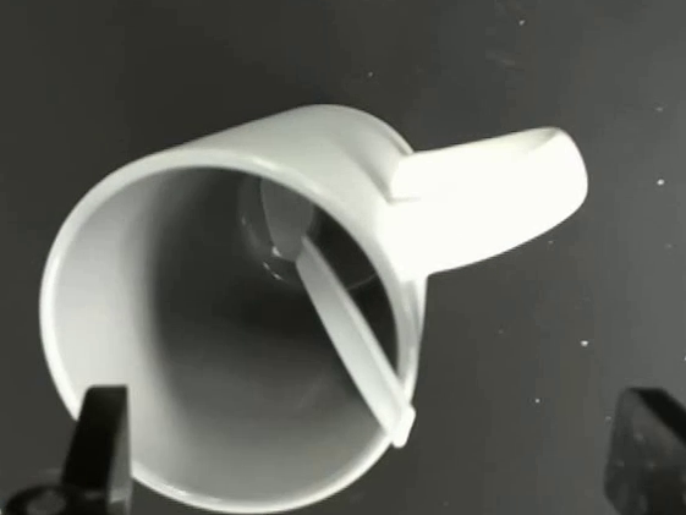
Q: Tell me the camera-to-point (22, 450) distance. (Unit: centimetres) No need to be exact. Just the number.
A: 37
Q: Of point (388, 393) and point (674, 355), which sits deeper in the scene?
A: point (674, 355)
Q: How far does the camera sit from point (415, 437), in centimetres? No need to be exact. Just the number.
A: 33
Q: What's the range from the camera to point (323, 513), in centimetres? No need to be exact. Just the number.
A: 35
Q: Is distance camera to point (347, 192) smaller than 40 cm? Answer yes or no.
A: Yes
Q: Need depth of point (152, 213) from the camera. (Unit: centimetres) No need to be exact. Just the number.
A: 23
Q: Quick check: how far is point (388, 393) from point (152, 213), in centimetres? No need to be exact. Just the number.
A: 8
